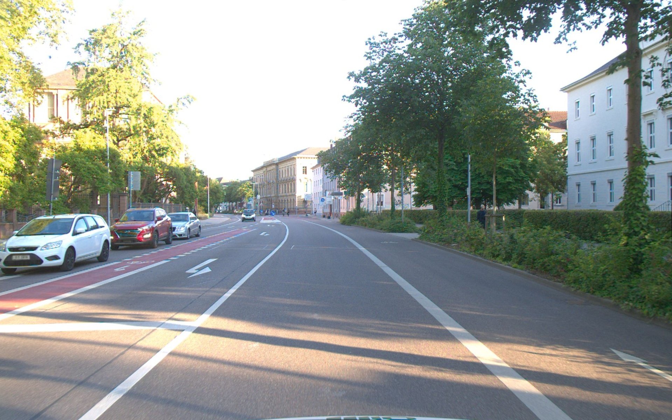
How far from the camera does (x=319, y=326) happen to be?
7.51 meters

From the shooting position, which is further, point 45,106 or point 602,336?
point 45,106

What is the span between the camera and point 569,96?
58754 mm

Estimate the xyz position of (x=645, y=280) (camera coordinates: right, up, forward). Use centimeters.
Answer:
(476, -110, 885)

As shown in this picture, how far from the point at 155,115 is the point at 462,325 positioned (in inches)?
1809

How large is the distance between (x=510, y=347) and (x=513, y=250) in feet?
33.1

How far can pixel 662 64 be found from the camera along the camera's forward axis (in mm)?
11774

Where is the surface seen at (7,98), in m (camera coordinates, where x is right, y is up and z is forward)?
(-33.47, 10.34, 56.59)

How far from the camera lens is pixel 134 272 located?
47.6ft

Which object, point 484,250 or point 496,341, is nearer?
point 496,341

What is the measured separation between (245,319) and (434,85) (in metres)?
17.8

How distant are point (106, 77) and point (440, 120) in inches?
1618

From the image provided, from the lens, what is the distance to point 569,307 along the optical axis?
30.8 feet

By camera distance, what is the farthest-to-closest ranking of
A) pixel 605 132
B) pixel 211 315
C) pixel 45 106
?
pixel 45 106
pixel 605 132
pixel 211 315

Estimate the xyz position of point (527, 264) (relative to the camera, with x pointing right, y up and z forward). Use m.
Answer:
(4.79, -1.40, 14.52)

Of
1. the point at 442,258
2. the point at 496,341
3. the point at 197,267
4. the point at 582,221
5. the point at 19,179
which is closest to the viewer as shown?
the point at 496,341

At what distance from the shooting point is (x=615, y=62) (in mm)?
9867

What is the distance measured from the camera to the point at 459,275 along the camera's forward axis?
44.3 ft

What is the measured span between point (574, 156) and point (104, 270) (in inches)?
2070

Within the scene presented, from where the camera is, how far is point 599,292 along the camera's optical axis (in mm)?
10218

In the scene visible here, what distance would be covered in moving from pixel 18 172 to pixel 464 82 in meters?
21.6

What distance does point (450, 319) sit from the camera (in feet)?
26.6

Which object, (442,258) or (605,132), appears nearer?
(442,258)
